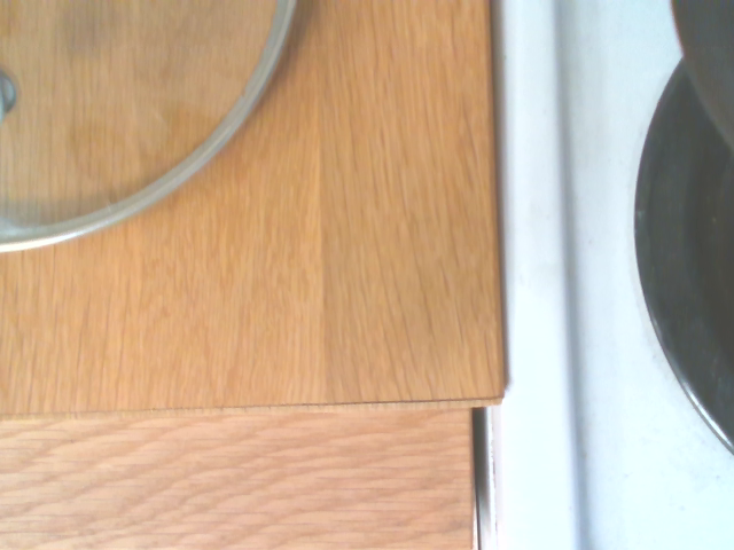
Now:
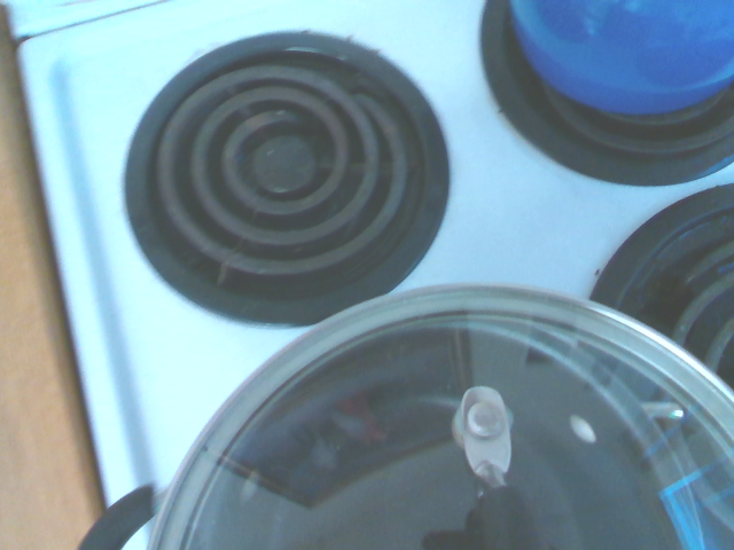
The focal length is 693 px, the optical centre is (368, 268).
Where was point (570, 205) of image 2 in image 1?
out of view
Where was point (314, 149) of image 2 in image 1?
out of view
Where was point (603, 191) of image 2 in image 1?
out of view
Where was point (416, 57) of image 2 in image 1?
out of view
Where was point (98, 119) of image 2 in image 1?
out of view
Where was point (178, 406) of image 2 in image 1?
out of view
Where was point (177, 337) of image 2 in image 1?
out of view
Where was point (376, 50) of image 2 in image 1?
out of view
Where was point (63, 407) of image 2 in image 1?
out of view
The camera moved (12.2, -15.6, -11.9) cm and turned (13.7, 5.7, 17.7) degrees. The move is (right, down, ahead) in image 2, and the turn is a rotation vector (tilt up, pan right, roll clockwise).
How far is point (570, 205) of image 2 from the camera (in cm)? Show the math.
Match in image 1: out of view, so can't triangulate
Depth ~ 39.2 cm
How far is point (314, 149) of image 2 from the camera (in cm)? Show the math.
Match in image 1: out of view, so can't triangulate
Depth ~ 37.9 cm
